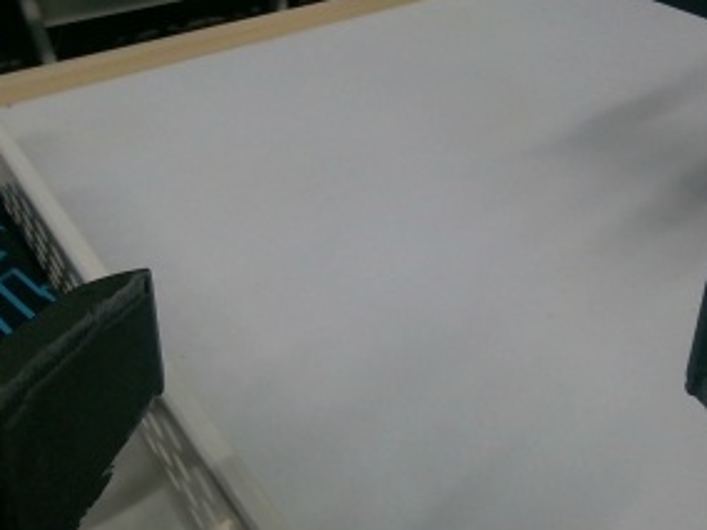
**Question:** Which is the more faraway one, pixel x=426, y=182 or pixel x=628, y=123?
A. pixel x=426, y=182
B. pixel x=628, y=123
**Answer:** B

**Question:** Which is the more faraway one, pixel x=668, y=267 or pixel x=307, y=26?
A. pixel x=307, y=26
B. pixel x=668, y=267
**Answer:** A

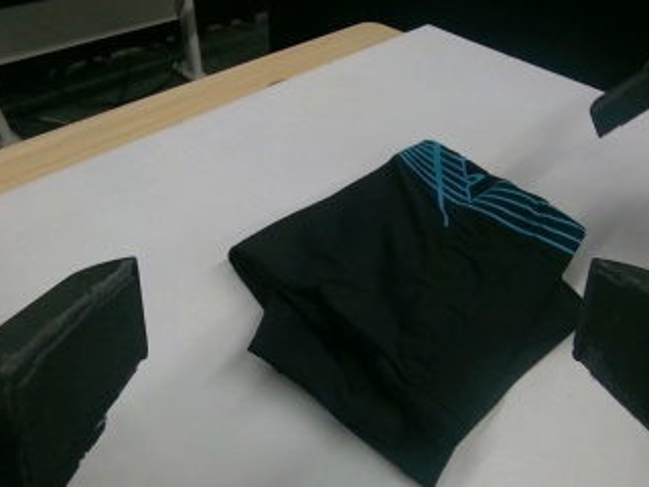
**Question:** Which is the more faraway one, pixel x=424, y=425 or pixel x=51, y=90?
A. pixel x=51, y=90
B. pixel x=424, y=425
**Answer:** A

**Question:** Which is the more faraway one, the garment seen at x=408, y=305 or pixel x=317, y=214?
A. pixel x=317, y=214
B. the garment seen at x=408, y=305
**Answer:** A

